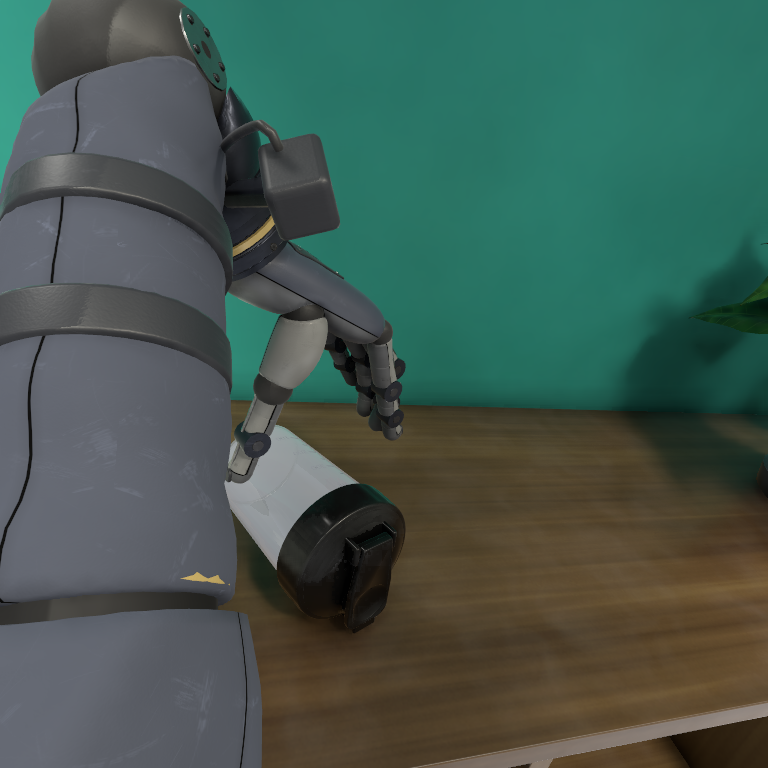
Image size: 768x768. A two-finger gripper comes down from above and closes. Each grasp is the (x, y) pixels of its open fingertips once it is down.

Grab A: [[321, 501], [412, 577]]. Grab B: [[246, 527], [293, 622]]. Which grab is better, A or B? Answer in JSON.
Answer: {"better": "A", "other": "misses"}

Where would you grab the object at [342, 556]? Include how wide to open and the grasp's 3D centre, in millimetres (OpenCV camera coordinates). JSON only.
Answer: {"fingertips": [[290, 522], [404, 568]], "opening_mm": 79, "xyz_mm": [-24, 102, 351]}

